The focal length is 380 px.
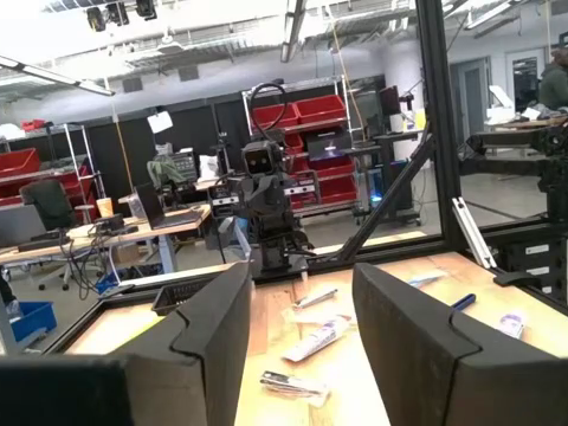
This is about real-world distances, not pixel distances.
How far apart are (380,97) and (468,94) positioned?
109.6 cm

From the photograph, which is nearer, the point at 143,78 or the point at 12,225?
the point at 12,225

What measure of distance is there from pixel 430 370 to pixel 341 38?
5122 mm

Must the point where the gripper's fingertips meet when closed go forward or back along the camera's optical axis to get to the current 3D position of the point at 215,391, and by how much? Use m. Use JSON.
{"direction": "back", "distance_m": 0.042}

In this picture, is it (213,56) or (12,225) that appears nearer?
(12,225)

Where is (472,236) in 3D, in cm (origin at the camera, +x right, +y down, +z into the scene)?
(34.4, 4.2, 71.0)

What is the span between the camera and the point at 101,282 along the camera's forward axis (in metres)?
3.006

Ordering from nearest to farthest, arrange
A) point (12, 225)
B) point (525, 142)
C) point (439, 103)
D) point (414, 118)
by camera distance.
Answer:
point (439, 103) → point (525, 142) → point (12, 225) → point (414, 118)

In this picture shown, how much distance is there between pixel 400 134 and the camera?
13.151 ft

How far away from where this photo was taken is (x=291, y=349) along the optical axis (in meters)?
0.504

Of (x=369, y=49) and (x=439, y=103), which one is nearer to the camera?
(x=439, y=103)

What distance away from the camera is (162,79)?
4.730 meters

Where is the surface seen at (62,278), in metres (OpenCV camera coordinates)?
(-2.290, 0.677, 3.838)

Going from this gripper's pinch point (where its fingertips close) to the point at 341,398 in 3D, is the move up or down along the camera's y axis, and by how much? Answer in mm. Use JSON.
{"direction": "down", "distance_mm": 174}

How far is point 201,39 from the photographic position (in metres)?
4.582

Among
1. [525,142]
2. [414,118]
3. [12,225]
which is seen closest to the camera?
[525,142]

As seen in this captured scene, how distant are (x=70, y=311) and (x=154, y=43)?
10.526ft

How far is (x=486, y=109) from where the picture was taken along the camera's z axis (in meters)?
4.485

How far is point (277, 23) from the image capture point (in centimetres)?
461.6

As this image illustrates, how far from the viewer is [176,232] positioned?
2.004 meters

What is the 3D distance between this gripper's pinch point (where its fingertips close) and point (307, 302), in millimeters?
540

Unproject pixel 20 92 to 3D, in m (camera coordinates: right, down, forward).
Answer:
(-3.202, -1.461, 4.509)

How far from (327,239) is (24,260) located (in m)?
2.496

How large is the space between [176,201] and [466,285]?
2.561 metres

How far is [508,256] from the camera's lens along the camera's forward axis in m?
0.772

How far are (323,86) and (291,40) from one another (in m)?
0.662

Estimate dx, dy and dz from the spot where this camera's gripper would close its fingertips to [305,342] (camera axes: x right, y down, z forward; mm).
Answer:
(23, 154, 406)
